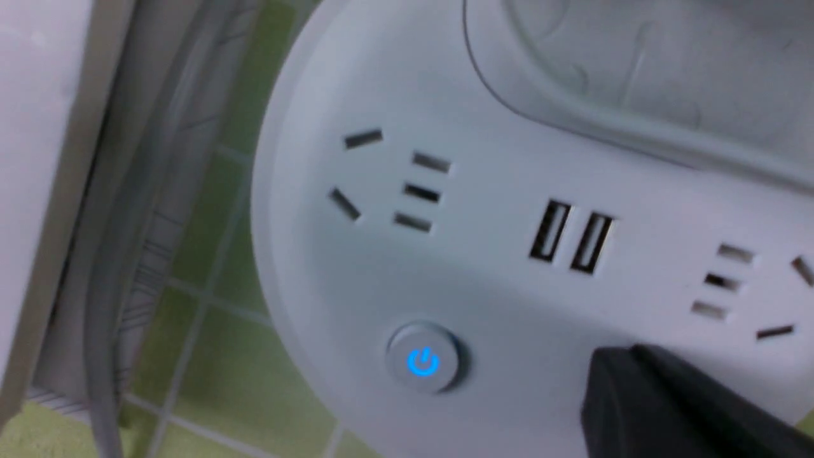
[request] How far back from the lens is the button near (422, 348)?
a: 219 millimetres
b: 117 millimetres
[reply] b
[request] What gripper opening do I need for the button near (422, 348)?
[reply] 15 millimetres
